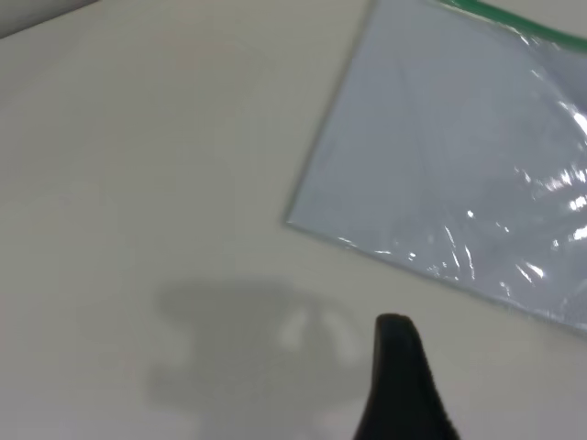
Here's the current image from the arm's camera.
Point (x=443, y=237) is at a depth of 44 centimetres.
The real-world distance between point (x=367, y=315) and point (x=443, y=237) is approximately 9 centimetres.
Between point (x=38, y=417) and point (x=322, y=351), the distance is 21 centimetres.
